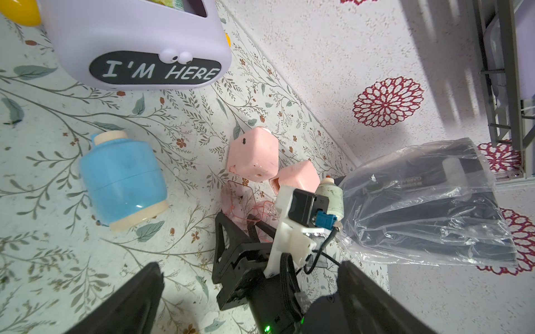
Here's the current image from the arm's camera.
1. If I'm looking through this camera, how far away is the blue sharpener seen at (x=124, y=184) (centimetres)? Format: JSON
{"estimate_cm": 14.6}
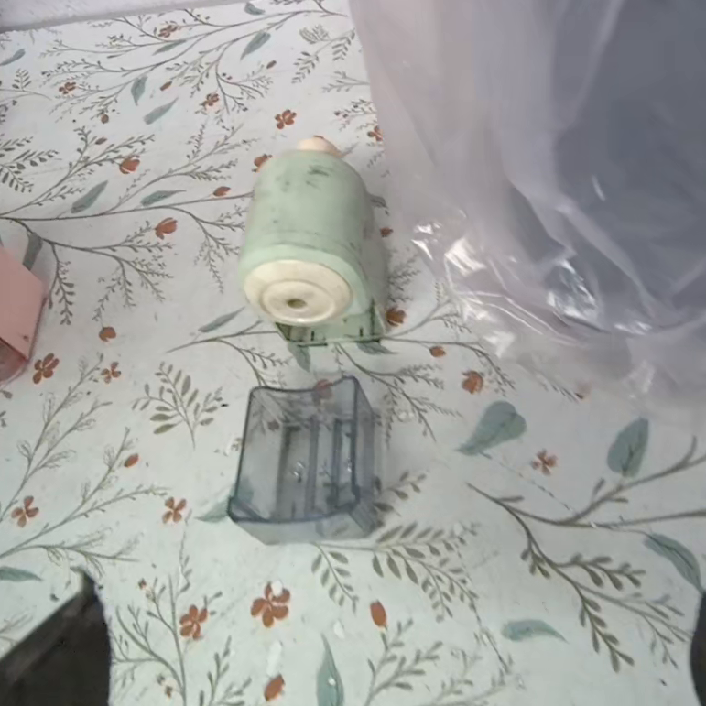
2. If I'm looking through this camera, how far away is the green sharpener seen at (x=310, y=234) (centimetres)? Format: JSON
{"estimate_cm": 26.0}
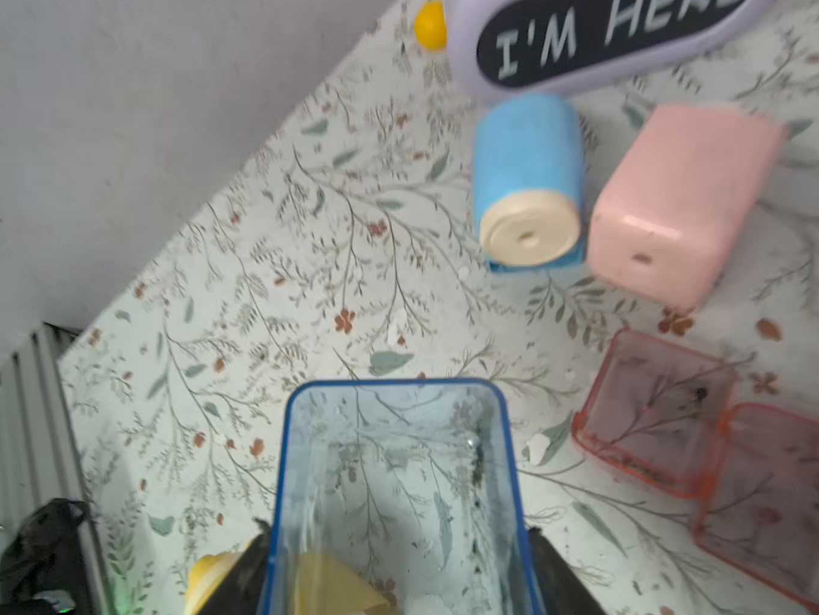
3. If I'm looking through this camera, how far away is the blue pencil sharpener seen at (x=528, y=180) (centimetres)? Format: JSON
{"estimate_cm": 18.9}
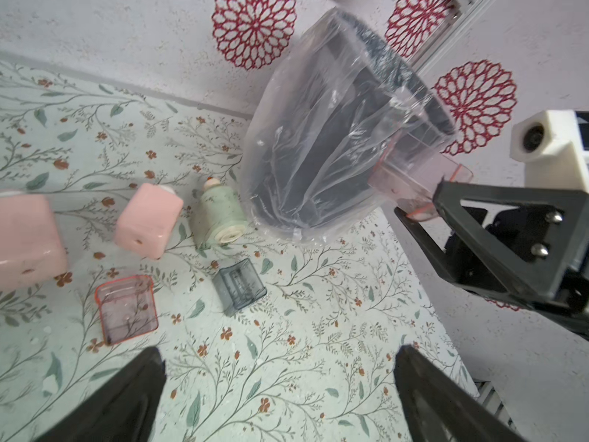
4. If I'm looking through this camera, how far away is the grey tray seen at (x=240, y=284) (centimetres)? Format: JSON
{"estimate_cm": 37.2}
